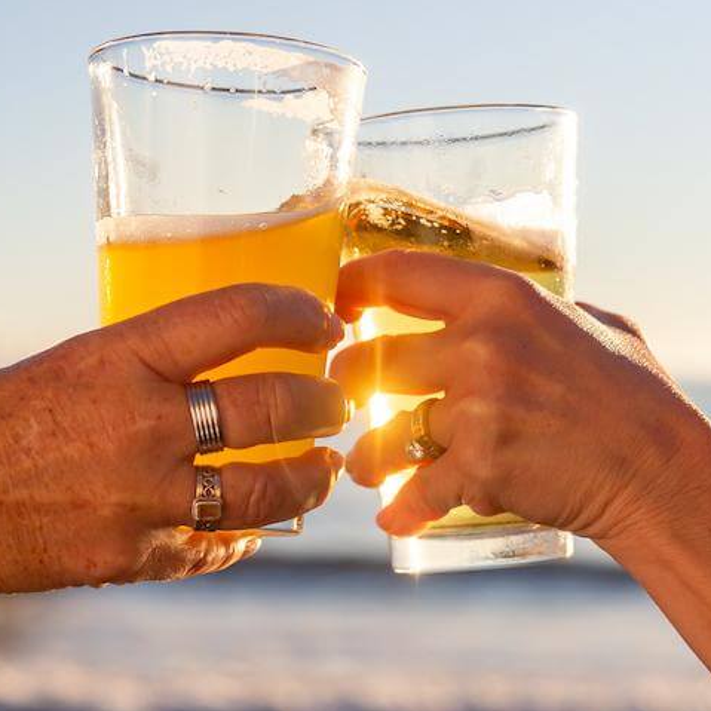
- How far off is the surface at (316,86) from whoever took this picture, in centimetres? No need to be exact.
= 67
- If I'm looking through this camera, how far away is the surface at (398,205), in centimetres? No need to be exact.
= 71
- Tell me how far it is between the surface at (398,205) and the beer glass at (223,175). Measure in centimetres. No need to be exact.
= 8
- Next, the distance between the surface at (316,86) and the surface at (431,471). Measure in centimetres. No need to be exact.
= 13
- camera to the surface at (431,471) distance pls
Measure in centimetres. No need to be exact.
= 63
